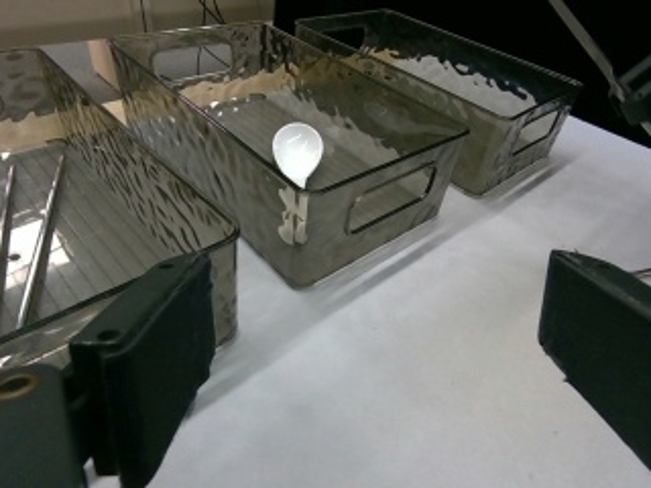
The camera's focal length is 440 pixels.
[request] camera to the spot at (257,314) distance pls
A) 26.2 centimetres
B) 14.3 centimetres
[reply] A
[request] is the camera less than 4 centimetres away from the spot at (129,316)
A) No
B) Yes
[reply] A
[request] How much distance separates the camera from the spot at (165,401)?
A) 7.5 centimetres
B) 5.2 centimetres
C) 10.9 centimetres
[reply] A
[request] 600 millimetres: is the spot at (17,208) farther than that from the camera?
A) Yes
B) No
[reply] B
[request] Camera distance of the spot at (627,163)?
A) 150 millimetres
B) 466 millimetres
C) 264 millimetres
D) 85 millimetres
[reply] B
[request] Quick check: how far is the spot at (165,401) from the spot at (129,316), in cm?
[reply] 1.6 centimetres
